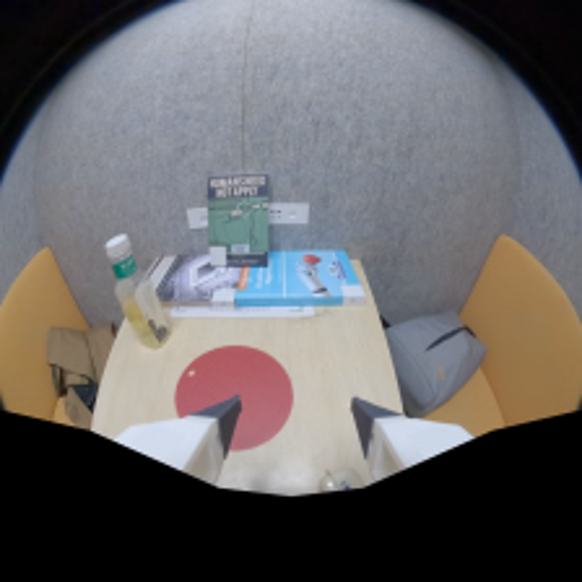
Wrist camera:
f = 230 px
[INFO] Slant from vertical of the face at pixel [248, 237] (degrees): 18°
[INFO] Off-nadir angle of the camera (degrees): 52°
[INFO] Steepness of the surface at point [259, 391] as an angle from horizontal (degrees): 2°
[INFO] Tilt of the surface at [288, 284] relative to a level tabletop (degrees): 0°
